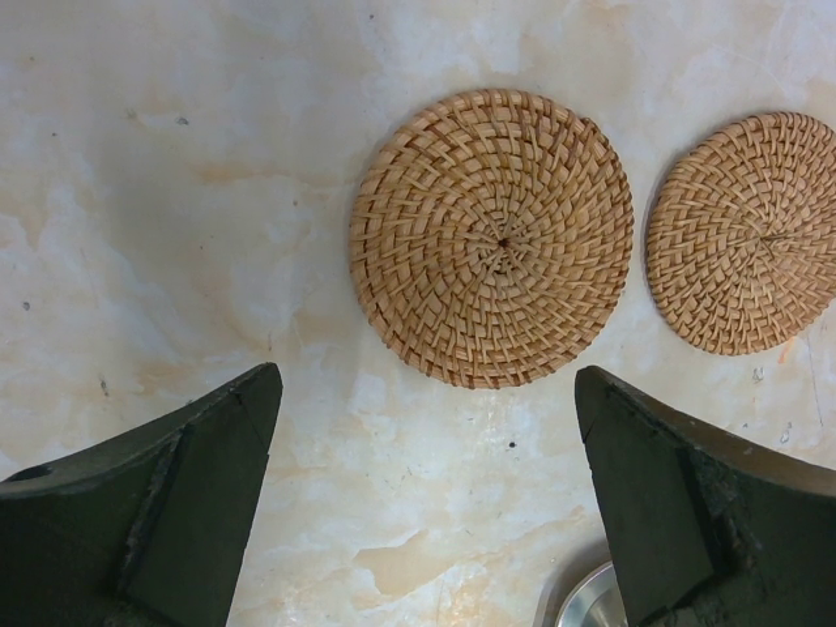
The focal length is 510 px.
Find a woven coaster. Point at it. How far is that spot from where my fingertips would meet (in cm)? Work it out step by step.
Where the fingertips would meet: pixel (428, 380), depth ≈ 14.9 cm
Woven coaster: pixel (491, 218), depth ≈ 18.0 cm
Forward = object depth - fingertip depth = 18.0 - 14.9 = 3.1 cm
Right of the fingertips ≈ 2.3 cm
Down from the fingertips ≈ -5.3 cm
Straight-line distance = √(forward² + right² + down²) = √(3.1² + 2.3² + (-5.3)²) = 6.6 cm
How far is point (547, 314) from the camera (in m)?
0.193
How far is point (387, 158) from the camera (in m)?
0.168
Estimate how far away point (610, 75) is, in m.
0.180
